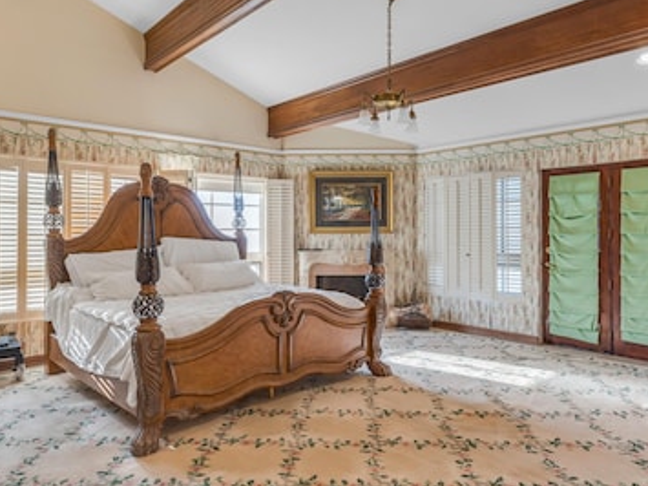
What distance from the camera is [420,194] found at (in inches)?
263

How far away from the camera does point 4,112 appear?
4753mm

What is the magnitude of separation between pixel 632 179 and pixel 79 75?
5.82 m

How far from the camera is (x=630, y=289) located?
4865 mm

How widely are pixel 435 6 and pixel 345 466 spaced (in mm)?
3345

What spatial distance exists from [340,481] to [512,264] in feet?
13.2

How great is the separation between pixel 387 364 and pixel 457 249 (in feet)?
6.96

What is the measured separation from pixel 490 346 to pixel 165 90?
4.80 meters

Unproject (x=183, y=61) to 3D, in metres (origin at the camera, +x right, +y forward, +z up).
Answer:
(-1.65, 5.89, 2.19)

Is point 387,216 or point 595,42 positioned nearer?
point 595,42

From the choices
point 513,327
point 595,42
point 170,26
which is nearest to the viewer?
point 595,42

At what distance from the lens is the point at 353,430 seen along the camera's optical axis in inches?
129

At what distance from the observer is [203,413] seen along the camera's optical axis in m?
3.59

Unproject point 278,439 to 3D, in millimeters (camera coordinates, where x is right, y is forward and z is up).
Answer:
(-267, 3189, -1228)

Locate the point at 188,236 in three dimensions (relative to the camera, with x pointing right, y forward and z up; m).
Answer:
(-1.42, 5.40, 0.09)

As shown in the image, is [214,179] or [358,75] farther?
[214,179]

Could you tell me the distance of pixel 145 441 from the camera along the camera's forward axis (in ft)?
10.1

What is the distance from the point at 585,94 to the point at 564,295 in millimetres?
2261

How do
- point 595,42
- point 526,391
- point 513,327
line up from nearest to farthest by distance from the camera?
point 595,42 → point 526,391 → point 513,327

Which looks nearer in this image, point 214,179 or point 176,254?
point 176,254

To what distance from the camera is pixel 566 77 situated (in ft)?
14.0

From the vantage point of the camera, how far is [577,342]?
5.32 metres

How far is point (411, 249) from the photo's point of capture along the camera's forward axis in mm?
6698
